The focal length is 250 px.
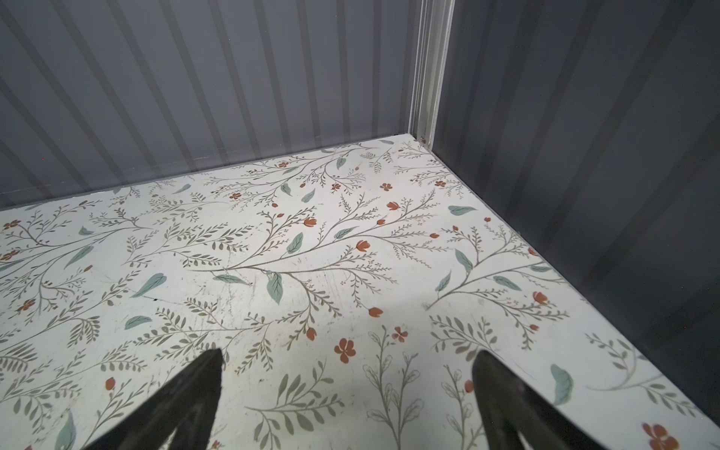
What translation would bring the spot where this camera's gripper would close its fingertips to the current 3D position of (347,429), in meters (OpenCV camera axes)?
(-0.001, 0.077, 0.070)

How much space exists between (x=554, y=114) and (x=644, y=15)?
0.273 feet

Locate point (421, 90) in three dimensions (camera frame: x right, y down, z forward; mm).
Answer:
(125, -207, 432)

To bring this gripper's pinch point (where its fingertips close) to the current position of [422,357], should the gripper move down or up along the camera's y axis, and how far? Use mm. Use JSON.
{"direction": "down", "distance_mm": 48}

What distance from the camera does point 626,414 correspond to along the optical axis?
0.539 feet

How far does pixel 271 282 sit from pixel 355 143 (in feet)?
0.974

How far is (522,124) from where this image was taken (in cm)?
29.7

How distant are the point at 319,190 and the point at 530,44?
287mm

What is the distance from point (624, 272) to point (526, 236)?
0.096 m

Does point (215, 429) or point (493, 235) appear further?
point (493, 235)

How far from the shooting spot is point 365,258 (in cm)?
26.5

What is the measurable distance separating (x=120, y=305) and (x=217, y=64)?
0.987 ft

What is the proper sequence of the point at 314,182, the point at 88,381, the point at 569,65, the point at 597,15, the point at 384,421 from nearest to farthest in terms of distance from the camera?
the point at 384,421 → the point at 88,381 → the point at 597,15 → the point at 569,65 → the point at 314,182

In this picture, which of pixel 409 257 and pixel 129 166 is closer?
pixel 409 257

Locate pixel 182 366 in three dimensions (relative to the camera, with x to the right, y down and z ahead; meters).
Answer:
(-0.130, 0.106, 0.198)

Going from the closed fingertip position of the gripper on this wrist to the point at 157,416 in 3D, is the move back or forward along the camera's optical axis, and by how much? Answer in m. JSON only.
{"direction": "back", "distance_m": 0.029}

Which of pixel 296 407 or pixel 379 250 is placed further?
pixel 379 250

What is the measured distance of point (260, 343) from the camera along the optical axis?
0.680ft

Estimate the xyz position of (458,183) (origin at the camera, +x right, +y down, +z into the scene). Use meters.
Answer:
(0.154, -0.048, 0.354)

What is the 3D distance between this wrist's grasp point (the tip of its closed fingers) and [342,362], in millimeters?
111

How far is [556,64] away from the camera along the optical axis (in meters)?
0.250

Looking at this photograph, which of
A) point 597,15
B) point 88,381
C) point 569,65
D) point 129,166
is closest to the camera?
point 88,381

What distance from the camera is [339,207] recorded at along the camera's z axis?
32.8 centimetres

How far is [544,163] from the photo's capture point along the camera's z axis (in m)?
0.282

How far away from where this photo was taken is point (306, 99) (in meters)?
0.405

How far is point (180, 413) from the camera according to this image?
0.242 ft

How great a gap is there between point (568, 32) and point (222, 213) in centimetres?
41.4
